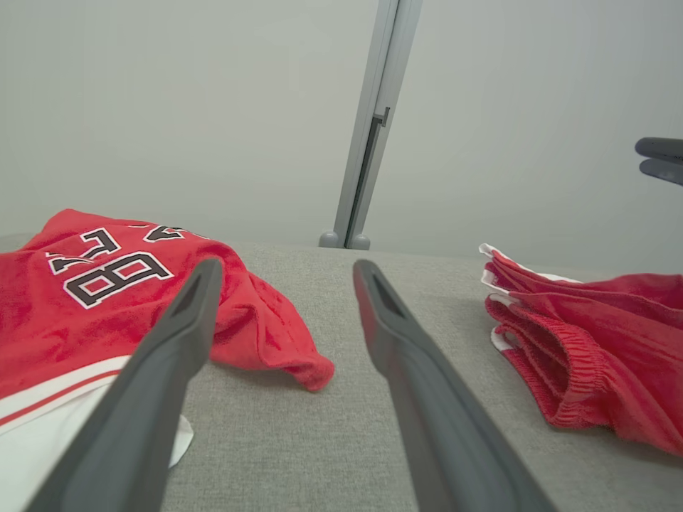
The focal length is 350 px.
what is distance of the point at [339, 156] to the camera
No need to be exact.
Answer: 68 cm
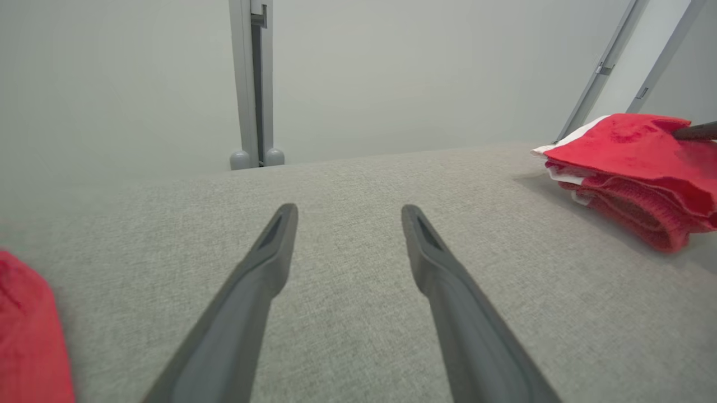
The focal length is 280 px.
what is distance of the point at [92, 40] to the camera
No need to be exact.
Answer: 37 cm
